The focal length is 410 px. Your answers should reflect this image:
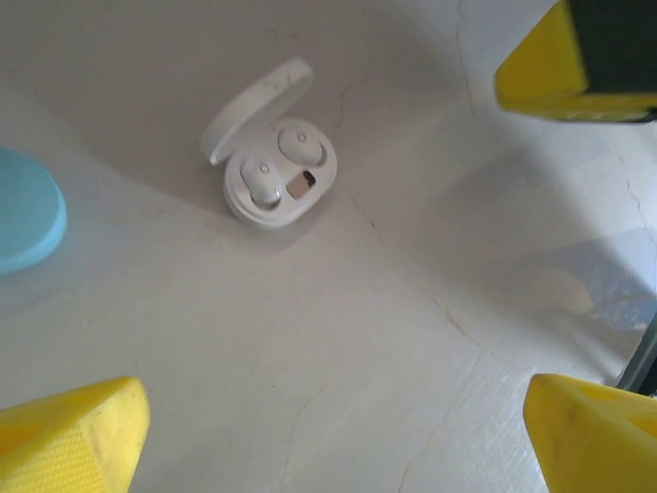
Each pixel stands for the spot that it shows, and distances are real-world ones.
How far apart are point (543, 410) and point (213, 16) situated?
0.220 metres

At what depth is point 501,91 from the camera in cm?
18.0

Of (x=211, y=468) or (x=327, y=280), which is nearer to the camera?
(x=211, y=468)

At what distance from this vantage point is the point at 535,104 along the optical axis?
17.0 centimetres

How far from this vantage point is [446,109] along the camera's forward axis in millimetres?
266

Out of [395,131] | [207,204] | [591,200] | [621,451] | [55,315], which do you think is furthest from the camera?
[591,200]

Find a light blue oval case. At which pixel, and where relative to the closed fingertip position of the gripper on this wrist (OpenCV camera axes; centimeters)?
(25,211), offset (-10.1, -4.6, 3.7)

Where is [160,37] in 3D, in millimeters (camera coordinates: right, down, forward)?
(-80, -99, 190)

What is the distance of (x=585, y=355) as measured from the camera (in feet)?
0.903

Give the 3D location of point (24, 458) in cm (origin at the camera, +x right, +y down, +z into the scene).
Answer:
(-4.6, 3.2, 6.0)

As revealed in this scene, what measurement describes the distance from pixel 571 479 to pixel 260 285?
0.137 m

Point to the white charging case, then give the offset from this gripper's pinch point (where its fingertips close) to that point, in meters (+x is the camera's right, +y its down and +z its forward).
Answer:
(268,175), offset (-0.028, -0.065, 0.082)

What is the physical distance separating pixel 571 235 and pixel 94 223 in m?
0.305

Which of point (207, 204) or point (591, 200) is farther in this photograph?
point (591, 200)

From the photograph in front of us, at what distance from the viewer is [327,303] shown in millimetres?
199

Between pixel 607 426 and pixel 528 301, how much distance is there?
0.211 meters

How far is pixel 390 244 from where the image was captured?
0.730 feet

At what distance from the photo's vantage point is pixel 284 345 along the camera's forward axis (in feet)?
0.606

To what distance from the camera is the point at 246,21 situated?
213 millimetres
